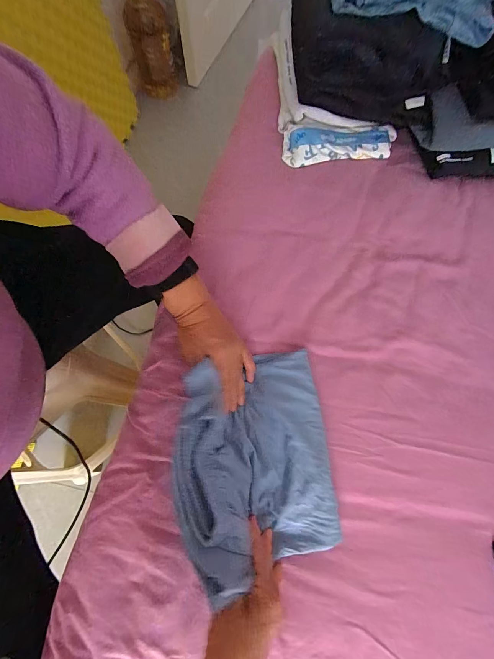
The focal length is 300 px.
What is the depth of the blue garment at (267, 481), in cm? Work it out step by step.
Edges: (207, 360), (247, 594)
True size ~ 28.3 cm
Size in the image = sqrt((247 - 207)**2 + (594 - 360)**2) = 237 px
Distance = focal length * true size / size in the image = 300 * 28.3 / 237 = 35.8 cm
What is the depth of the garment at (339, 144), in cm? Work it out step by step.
Edges: (282, 146), (391, 149)
True size ~ 19.5 cm
Size in the image = sqrt((391 - 282)**2 + (149 - 146)**2) = 109 px
Distance = focal length * true size / size in the image = 300 * 19.5 / 109 = 53.7 cm
